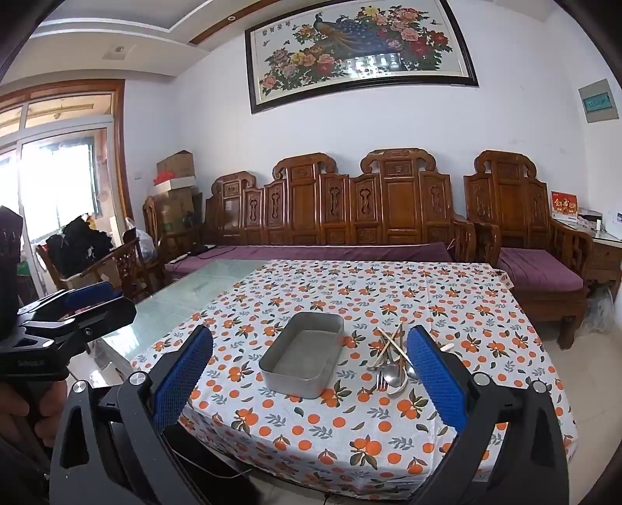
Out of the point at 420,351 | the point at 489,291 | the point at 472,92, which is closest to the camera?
the point at 420,351

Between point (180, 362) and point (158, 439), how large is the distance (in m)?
0.044

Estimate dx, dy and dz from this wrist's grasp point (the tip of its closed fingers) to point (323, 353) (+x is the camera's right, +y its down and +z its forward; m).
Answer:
(0.028, 0.160, 0.360)

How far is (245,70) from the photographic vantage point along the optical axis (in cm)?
160.1

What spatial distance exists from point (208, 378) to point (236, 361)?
0.253 ft

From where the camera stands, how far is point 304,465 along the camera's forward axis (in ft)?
0.950

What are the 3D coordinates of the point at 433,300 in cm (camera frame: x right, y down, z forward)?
(35.5, 11.1, 61.8)

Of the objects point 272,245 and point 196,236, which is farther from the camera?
point 196,236

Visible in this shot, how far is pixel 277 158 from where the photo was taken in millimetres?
1809

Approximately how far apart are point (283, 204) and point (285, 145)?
490 mm

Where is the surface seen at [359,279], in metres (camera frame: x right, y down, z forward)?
(0.173, 0.061, 0.824)

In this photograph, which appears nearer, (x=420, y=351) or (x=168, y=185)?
(x=420, y=351)

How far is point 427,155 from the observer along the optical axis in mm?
1330

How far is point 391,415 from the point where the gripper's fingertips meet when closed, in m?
0.309

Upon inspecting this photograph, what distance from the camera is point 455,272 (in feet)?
2.502

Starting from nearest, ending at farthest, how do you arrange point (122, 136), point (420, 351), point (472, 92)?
1. point (420, 351)
2. point (472, 92)
3. point (122, 136)

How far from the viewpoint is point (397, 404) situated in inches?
13.01

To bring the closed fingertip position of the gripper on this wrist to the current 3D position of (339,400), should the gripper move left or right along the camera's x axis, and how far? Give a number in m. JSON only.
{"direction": "right", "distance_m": 0.051}

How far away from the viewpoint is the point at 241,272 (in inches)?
40.85

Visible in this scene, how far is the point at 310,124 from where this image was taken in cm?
160.7

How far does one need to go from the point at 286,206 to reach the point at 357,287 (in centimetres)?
121.1

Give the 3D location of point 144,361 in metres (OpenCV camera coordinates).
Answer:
(-0.430, 0.260, 0.476)

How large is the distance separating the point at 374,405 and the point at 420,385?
95 millimetres

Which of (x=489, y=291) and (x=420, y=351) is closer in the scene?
(x=420, y=351)

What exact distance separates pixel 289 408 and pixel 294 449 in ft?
0.279

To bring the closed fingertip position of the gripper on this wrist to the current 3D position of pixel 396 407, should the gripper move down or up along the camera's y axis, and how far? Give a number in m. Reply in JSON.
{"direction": "down", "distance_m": 0.205}

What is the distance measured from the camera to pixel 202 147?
2.059 m
